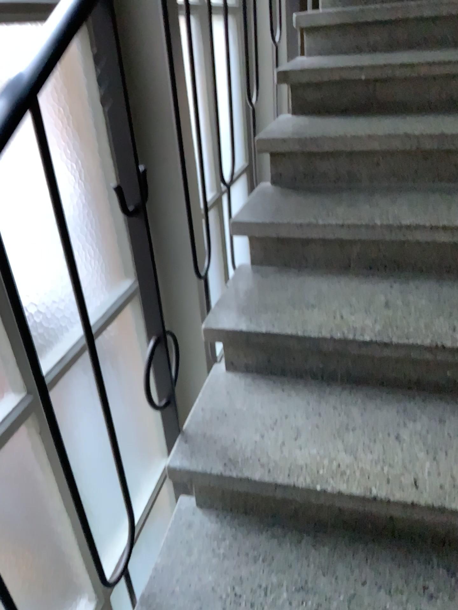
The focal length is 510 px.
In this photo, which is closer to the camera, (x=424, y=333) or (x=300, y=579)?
(x=300, y=579)

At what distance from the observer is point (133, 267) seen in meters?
1.12

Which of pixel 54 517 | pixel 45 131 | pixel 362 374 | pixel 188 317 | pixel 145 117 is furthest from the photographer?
pixel 188 317

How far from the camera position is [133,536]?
1.84m

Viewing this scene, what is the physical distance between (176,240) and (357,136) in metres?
0.71

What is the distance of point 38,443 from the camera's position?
1.31 meters

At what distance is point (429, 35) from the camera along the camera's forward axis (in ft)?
6.29

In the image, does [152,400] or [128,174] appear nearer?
[128,174]

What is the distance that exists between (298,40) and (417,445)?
5.52 feet

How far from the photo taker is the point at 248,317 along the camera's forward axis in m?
1.30

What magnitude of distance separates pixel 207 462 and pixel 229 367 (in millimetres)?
315

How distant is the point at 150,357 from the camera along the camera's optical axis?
1.11 meters

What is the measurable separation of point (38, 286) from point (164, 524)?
51.4 inches

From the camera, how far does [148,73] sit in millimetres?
1548

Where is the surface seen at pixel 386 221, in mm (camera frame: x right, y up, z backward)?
(438, 213, -1417)

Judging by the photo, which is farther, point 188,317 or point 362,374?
point 188,317

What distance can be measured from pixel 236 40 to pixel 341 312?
218 centimetres

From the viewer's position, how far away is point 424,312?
4.08ft

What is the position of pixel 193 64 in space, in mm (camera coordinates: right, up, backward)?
(-146, 983, -2150)

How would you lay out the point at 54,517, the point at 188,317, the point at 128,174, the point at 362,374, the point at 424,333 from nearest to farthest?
the point at 128,174 → the point at 424,333 → the point at 362,374 → the point at 54,517 → the point at 188,317

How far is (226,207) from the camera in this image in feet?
8.85

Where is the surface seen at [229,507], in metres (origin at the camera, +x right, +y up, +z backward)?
(0.00, -0.48, -1.18)

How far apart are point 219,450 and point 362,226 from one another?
730 mm
